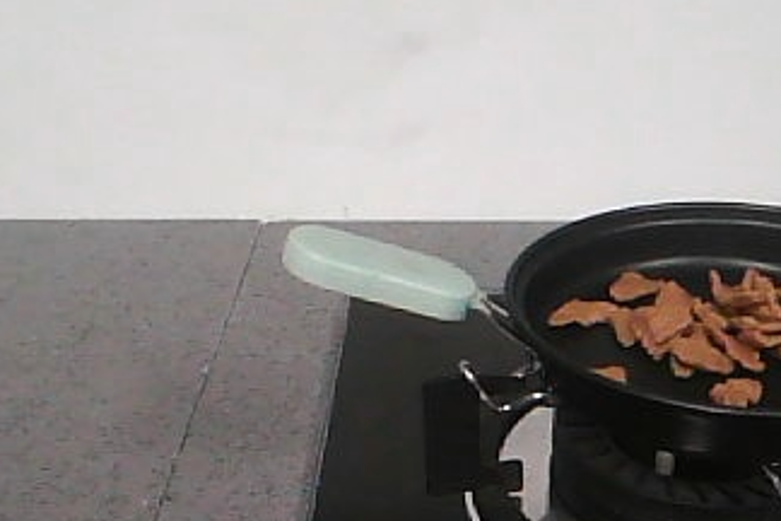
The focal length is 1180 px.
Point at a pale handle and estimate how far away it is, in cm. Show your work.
Location: (343, 261)
Endpoints: (284, 246), (475, 299)
Apparent size = √((475 − 284)² + (299 − 246)²) = 198 px
True size ≈ 6.4 cm
Distance from the camera = focal length × true size ÷ apparent size = 1180 × 6.4 ÷ 198 = 38.1 cm
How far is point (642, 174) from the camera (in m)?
0.69
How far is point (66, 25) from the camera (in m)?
0.64
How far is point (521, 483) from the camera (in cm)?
44.3
